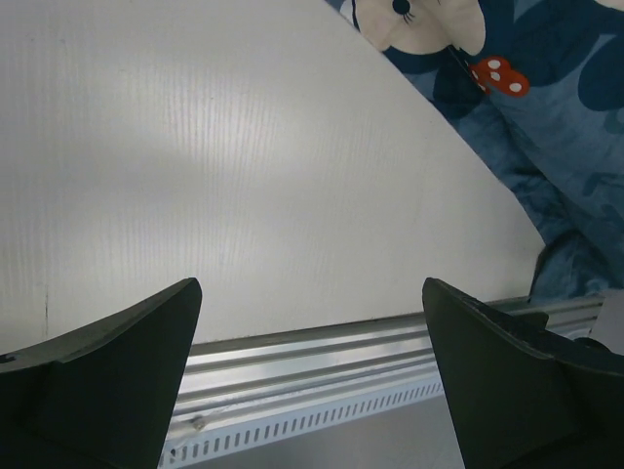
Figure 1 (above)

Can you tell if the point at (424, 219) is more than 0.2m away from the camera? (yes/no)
yes

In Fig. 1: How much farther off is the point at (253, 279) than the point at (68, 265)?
approx. 0.078m

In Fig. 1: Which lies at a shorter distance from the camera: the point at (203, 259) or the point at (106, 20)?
the point at (106, 20)

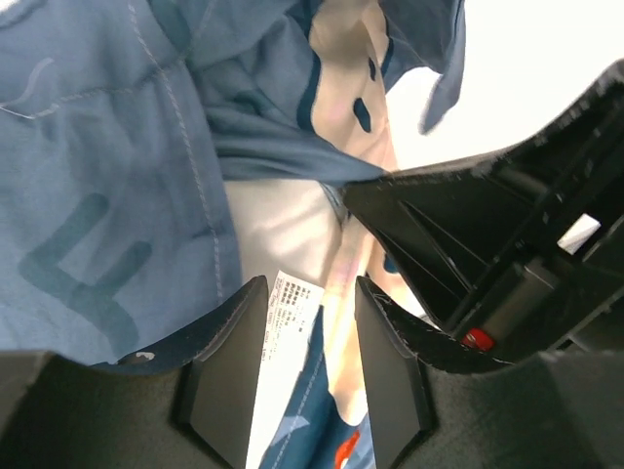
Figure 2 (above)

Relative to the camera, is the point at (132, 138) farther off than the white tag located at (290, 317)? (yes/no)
no

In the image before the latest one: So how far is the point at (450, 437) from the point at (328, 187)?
approx. 0.510m

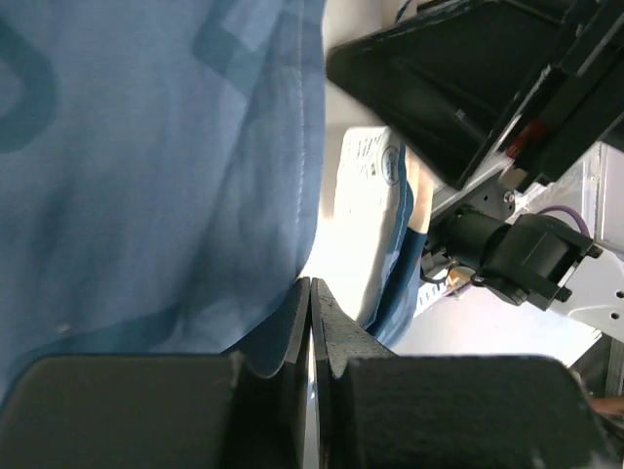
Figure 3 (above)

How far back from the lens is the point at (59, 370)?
approx. 0.034m

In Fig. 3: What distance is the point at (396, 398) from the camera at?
approx. 0.031m

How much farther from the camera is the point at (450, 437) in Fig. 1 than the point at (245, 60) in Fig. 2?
0.473m

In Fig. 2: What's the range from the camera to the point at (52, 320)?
approx. 0.152m

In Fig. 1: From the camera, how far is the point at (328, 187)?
approx. 0.353m

